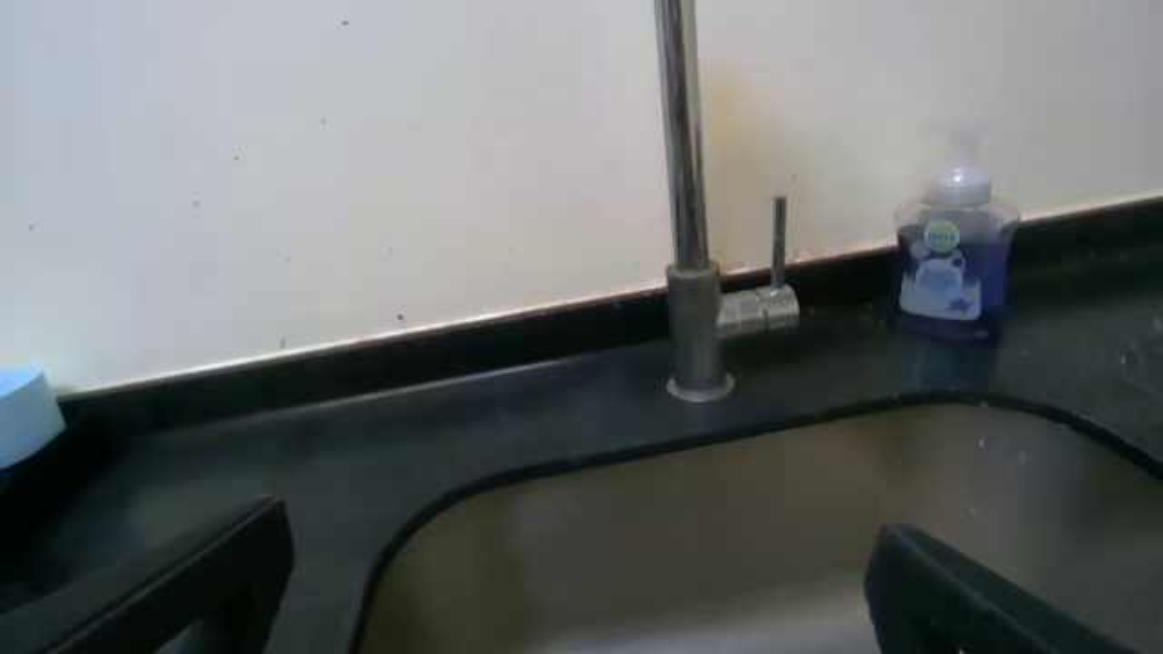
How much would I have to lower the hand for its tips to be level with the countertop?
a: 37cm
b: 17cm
b: 17cm
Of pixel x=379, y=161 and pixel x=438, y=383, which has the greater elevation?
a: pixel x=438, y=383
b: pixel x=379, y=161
b: pixel x=379, y=161
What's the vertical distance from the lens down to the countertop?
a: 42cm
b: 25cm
b: 25cm
